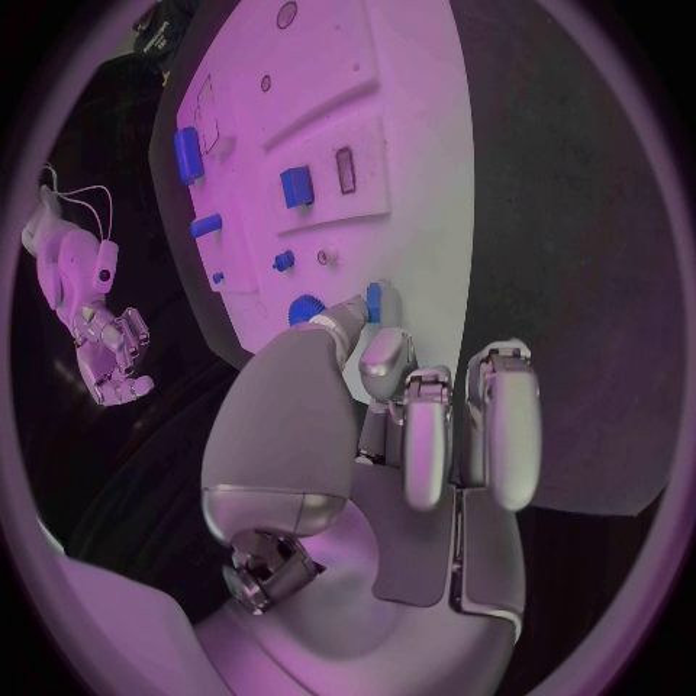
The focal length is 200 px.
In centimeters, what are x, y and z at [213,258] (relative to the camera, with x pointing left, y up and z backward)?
(21.4, 11.1, -25.1)

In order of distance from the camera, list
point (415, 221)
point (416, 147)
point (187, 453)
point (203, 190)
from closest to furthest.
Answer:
1. point (416, 147)
2. point (415, 221)
3. point (203, 190)
4. point (187, 453)

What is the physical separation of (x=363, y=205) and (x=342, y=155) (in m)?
0.032

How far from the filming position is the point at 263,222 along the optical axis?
180 millimetres

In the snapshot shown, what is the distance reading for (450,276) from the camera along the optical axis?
0.397 feet

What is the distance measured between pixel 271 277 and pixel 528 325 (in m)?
0.251

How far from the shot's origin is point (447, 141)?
82mm

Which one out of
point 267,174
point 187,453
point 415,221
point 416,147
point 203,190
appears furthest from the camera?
point 187,453

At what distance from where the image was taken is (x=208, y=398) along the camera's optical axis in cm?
68.5

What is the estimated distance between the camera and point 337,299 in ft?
0.596

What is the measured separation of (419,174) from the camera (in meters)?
0.100

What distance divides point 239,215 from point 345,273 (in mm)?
150

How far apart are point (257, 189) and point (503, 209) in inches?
8.31

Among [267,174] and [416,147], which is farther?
[267,174]

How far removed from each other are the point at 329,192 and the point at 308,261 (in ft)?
0.205

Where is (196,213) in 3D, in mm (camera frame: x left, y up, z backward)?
(266, 184, -245)

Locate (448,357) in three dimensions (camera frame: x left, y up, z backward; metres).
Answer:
(-0.077, -0.006, -0.147)

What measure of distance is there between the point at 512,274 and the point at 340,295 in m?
0.139

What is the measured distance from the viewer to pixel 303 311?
19.3 cm

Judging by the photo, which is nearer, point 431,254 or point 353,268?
point 431,254

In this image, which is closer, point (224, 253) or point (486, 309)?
point (486, 309)

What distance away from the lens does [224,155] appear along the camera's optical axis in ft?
0.528

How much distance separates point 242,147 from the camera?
0.145 metres
